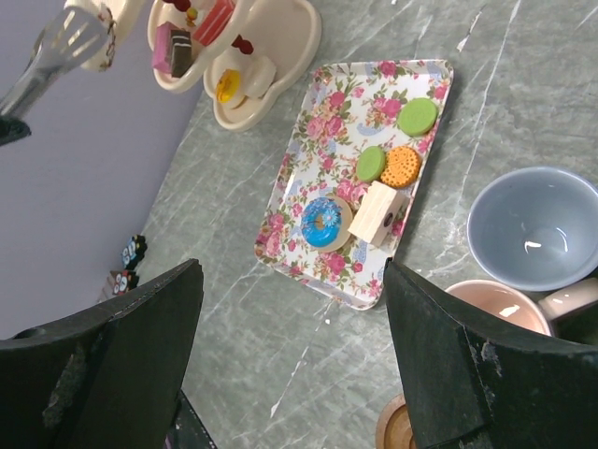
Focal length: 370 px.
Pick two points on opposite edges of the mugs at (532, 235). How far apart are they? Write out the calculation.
Physical size: about 8.7 cm
Edge pixels: (532, 166), (532, 291)
Size in the image = 291 - 166 = 125 px
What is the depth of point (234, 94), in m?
0.633
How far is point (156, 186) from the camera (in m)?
0.826
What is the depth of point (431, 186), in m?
0.402
